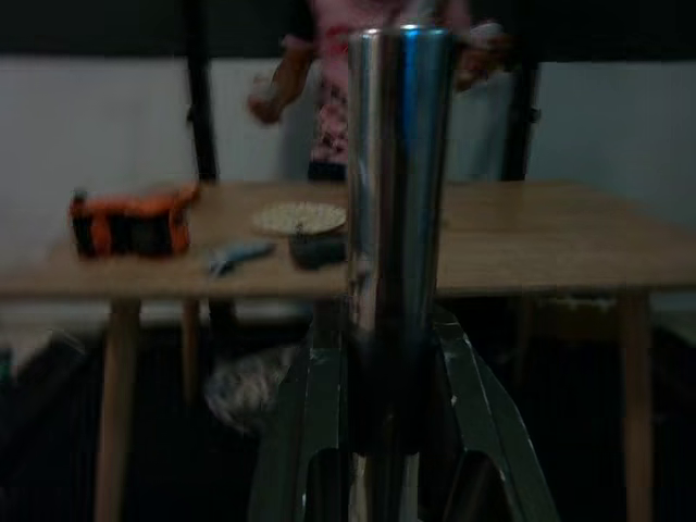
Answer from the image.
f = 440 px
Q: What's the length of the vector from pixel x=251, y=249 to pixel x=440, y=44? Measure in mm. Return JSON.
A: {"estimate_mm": 564}
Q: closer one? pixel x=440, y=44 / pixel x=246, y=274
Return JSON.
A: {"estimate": "pixel x=440, y=44"}
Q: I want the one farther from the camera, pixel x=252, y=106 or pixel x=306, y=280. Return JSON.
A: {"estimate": "pixel x=252, y=106"}
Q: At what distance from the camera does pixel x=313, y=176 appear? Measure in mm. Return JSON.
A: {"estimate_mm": 1073}
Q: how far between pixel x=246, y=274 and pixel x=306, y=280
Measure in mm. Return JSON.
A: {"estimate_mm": 79}
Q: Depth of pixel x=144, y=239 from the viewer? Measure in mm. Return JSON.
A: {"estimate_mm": 575}
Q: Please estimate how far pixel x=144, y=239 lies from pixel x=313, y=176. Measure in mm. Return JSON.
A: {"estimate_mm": 562}
